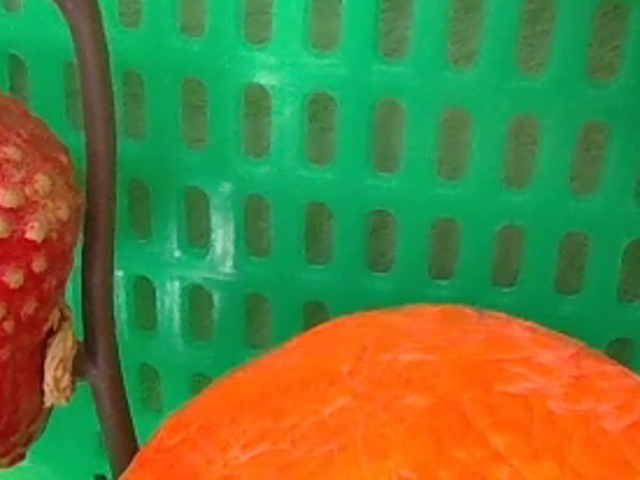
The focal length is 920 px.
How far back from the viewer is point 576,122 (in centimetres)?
8.7

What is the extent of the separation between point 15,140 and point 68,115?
2.3cm

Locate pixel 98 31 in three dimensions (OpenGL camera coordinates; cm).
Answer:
(-2.1, 2.0, -9.2)

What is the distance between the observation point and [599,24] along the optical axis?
0.08 metres

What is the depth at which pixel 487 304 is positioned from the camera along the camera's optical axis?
9.7 cm

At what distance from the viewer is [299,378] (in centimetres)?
7.3

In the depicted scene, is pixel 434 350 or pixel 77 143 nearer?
pixel 434 350

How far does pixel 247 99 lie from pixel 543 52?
0.03 metres

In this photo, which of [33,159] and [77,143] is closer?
[33,159]

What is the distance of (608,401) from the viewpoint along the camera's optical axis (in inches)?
2.71

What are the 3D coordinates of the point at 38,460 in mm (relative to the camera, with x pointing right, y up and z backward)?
(-35, -28, -121)

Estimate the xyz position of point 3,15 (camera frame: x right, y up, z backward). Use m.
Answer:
(-0.031, 0.023, -0.096)

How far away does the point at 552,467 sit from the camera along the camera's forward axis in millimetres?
63

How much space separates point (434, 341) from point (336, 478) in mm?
15

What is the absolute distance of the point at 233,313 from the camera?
0.10 metres

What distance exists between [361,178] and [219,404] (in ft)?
0.10

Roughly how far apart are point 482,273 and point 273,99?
0.092 feet

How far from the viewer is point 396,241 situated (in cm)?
9.6

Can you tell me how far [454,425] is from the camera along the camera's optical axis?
0.07 m
